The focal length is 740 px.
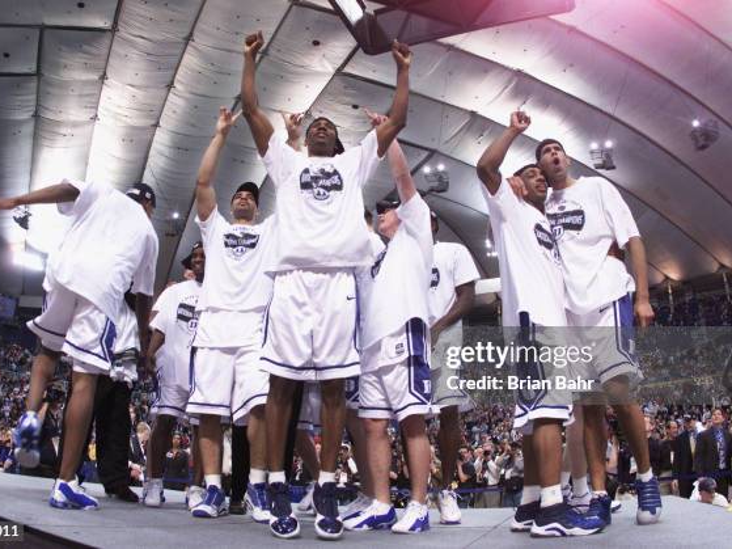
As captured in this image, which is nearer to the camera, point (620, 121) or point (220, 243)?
point (220, 243)

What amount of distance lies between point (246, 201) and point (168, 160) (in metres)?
15.8

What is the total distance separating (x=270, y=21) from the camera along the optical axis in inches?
558

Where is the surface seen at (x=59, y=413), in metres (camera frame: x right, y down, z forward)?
(-3.48, 1.58, 8.36)

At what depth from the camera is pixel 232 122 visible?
4.07m

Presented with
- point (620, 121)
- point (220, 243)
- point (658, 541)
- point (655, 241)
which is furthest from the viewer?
point (655, 241)

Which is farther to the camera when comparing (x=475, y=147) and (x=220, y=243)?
(x=475, y=147)

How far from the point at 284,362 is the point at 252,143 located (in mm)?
15962

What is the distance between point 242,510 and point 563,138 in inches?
604

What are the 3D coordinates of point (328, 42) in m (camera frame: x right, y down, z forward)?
(-0.76, -4.64, 14.78)

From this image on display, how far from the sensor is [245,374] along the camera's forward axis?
388 centimetres

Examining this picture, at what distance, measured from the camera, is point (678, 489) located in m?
9.60

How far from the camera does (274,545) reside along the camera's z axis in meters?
2.56

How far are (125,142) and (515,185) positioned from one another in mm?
16790

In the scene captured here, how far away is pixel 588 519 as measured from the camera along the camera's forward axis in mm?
2991

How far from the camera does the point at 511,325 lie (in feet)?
11.0

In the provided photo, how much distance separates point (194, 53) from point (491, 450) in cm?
984

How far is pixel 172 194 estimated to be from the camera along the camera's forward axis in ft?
67.9

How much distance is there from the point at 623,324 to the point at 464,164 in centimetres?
1670

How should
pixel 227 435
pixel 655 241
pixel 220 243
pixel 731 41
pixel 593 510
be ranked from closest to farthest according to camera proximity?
pixel 593 510, pixel 220 243, pixel 227 435, pixel 731 41, pixel 655 241

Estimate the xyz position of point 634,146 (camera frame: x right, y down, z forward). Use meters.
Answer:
(6.45, -3.08, 17.81)

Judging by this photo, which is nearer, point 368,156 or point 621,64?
point 368,156

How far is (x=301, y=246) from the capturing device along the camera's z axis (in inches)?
125
